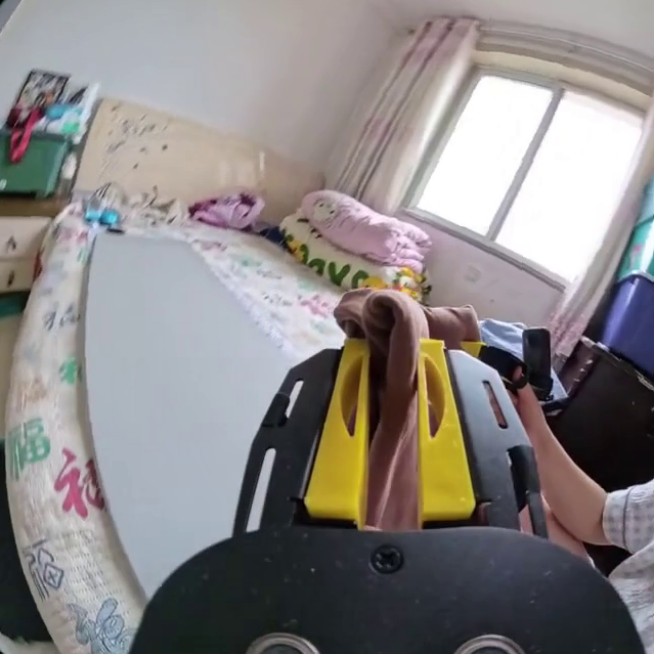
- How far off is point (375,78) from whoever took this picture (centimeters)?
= 211.2
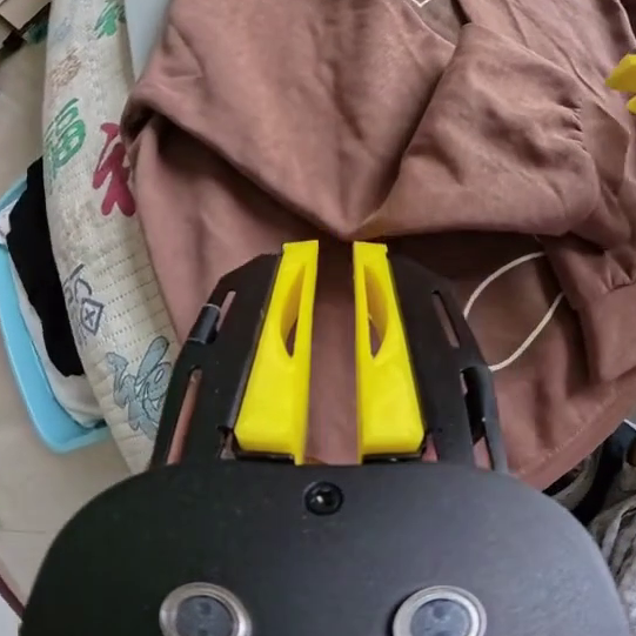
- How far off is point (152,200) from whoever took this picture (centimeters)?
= 23.0
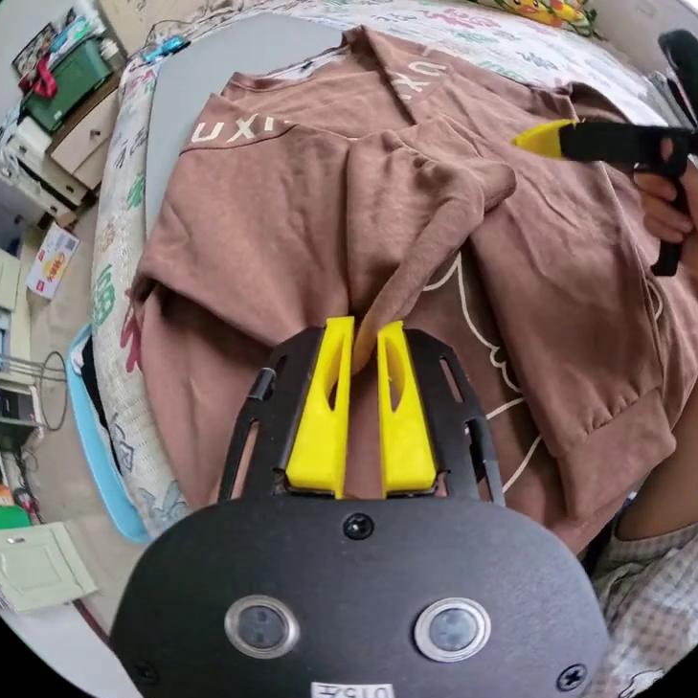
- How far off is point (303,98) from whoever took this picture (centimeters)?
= 26.7
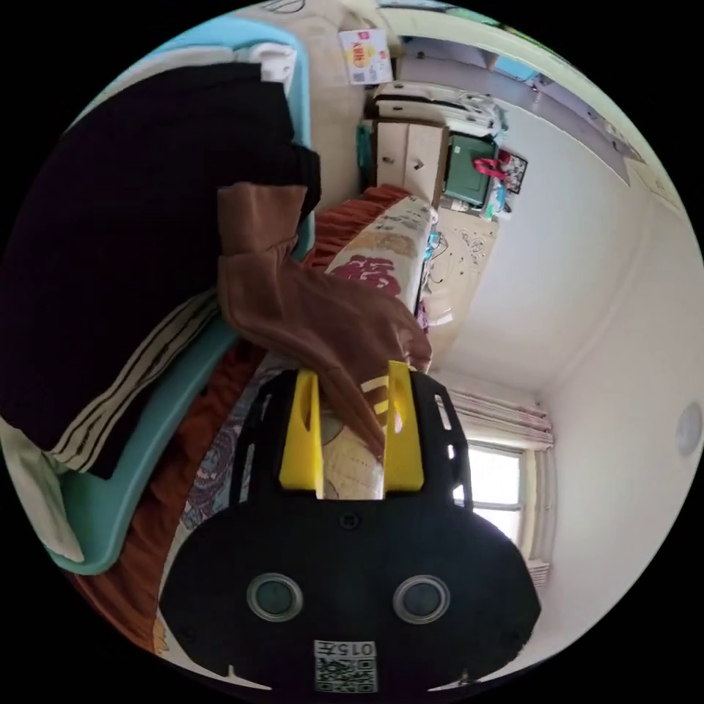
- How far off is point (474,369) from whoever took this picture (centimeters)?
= 267.9
